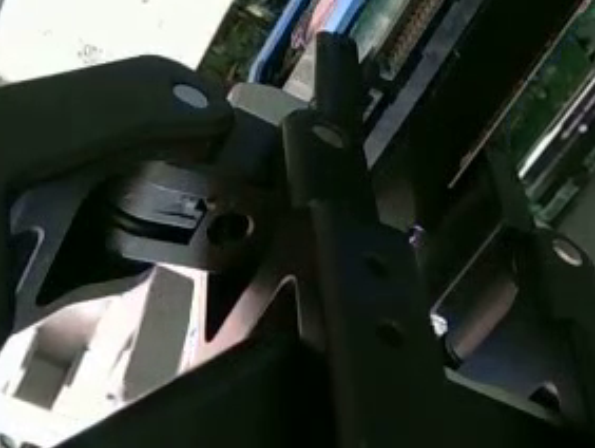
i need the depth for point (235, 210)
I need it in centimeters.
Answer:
Approximately 11.2cm
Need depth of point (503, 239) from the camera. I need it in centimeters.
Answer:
Approximately 12.5cm
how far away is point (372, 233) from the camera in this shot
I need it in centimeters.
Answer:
Approximately 9.6cm
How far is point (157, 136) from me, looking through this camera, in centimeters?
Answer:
Approximately 10.3cm
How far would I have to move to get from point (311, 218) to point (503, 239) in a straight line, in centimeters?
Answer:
Approximately 4.3cm
